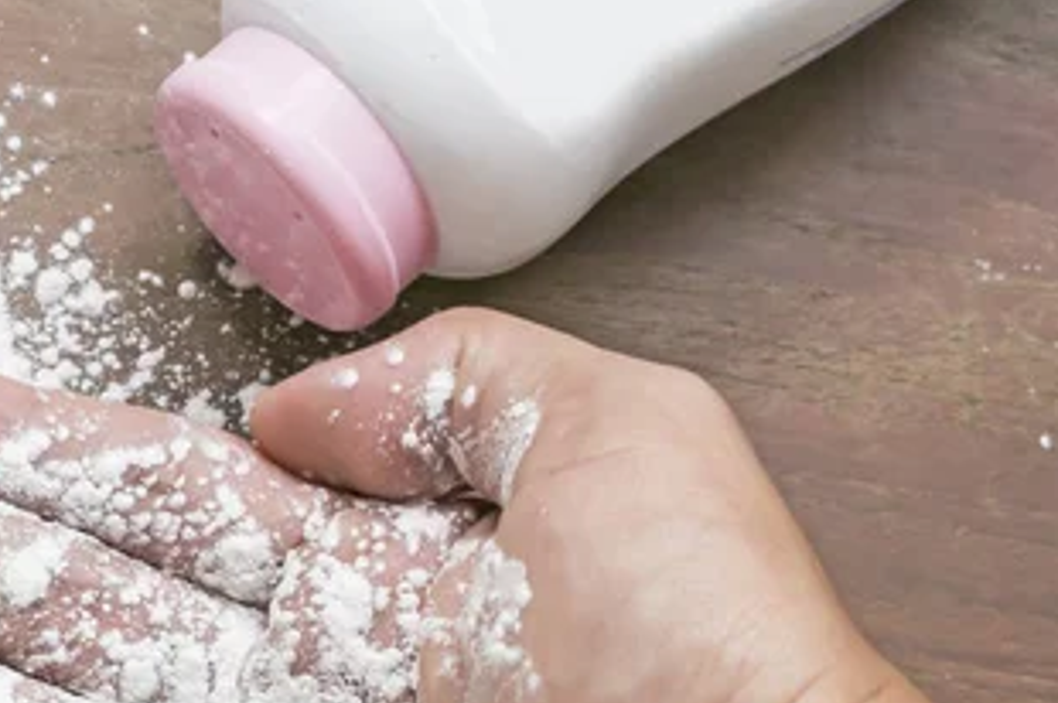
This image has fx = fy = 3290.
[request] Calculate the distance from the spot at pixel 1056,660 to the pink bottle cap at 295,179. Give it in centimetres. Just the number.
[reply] 13
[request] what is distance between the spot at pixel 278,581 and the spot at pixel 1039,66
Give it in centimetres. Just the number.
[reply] 14
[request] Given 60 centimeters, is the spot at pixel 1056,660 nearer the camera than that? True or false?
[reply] true
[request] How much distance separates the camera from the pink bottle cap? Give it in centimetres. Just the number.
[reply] 44
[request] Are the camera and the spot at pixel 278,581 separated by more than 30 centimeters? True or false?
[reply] true
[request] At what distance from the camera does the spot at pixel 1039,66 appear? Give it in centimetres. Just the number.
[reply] 48
